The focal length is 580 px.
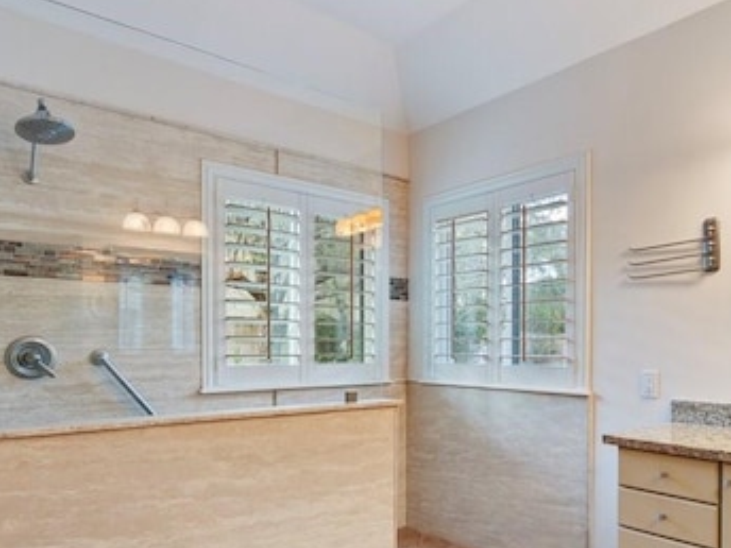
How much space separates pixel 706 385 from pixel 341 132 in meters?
2.19

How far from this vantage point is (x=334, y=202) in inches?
128

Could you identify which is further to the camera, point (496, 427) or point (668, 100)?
point (496, 427)

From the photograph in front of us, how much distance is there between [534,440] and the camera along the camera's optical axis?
9.56 ft

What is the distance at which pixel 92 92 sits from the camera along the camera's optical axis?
2.86m

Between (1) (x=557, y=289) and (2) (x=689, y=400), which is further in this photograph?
(1) (x=557, y=289)

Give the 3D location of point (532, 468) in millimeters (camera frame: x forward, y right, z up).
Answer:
(2912, 896, -1040)

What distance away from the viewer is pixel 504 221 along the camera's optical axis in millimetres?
3222

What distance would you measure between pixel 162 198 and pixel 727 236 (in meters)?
2.54

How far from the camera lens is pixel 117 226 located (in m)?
2.83

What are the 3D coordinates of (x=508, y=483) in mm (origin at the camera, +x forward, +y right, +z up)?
(3023, 799, -1161)

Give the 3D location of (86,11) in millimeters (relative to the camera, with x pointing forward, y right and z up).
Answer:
(2826, -1204, 1130)

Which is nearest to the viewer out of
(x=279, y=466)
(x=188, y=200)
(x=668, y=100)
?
(x=279, y=466)

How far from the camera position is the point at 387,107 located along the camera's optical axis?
12.5 feet

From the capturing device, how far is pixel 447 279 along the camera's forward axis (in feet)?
11.6

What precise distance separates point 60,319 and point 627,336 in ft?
8.29

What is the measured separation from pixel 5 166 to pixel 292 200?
1257 millimetres

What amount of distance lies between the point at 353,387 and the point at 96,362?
4.33ft

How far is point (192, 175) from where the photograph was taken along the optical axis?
3041mm

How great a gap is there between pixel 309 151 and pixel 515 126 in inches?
44.8

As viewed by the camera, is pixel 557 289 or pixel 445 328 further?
pixel 445 328

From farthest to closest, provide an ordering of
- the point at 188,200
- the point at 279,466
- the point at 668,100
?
the point at 188,200 → the point at 668,100 → the point at 279,466

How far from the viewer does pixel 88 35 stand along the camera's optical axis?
113 inches
